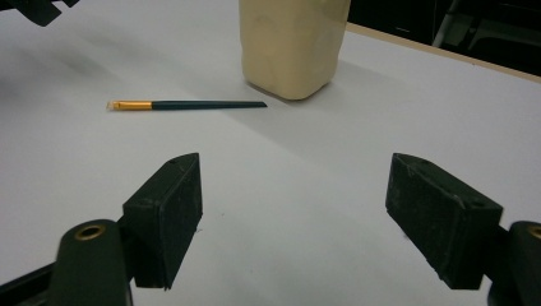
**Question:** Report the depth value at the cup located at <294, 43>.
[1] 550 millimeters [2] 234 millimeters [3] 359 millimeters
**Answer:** 2

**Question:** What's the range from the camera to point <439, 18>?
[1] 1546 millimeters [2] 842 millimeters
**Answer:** 1

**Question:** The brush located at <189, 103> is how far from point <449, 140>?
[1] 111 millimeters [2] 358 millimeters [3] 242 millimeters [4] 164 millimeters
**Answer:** 3

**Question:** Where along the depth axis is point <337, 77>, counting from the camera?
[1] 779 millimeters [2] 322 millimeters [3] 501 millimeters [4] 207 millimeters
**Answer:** 2

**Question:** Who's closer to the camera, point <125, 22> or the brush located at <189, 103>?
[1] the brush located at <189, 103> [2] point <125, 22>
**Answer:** 1

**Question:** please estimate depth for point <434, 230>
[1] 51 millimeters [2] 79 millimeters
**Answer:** 2

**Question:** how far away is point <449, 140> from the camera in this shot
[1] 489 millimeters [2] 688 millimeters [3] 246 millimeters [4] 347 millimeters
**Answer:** 3

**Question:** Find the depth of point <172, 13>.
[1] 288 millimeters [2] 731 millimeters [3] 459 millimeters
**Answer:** 3

